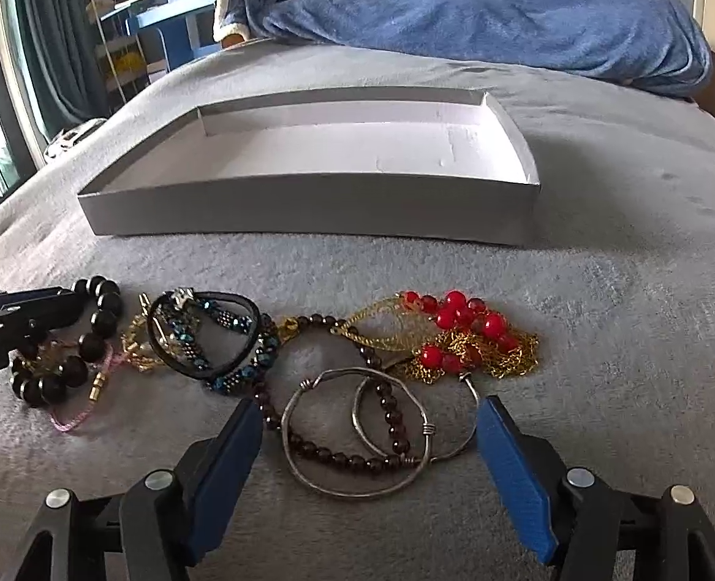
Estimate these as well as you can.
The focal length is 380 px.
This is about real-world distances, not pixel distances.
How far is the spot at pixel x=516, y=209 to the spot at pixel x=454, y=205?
Approximately 3.2 cm
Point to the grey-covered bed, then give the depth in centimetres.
x=646, y=288, 15.9 cm
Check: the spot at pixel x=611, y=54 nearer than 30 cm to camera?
Nope
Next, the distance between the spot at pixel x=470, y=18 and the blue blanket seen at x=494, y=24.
Approximately 6.0 cm
